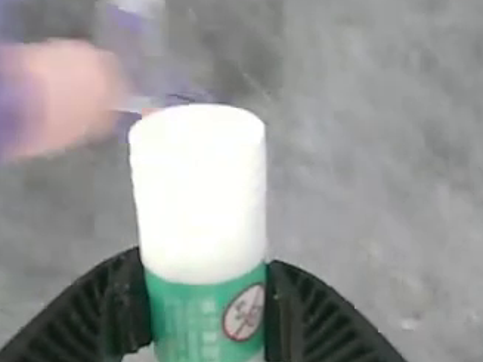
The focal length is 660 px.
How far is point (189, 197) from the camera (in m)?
0.110
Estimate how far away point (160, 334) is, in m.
0.124
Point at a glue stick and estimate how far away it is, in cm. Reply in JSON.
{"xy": [198, 155], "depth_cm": 10.9}
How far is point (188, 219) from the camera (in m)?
0.112
